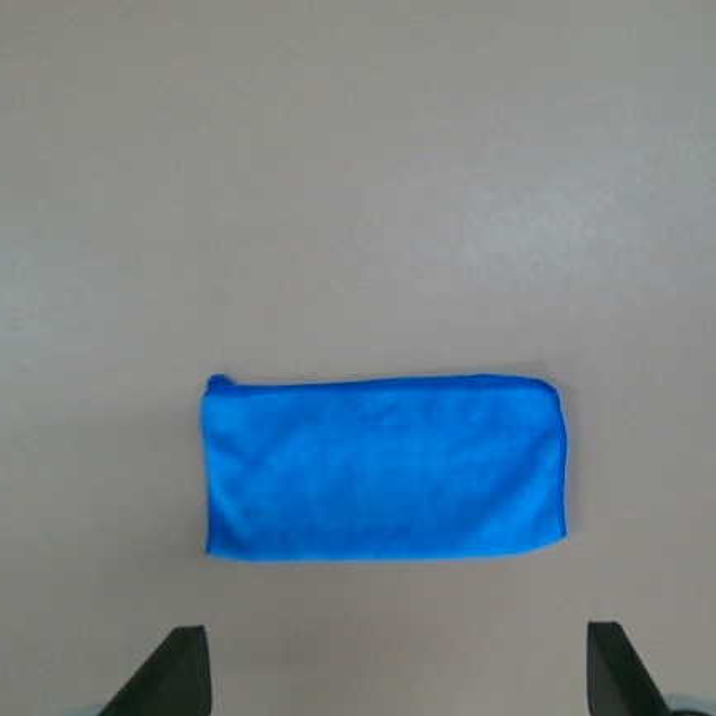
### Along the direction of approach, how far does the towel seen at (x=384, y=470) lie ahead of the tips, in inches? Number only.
14.2

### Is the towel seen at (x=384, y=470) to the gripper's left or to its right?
left

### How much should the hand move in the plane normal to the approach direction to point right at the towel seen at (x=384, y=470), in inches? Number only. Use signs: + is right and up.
-1.3, -1.5

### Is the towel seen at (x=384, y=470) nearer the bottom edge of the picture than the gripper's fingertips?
no

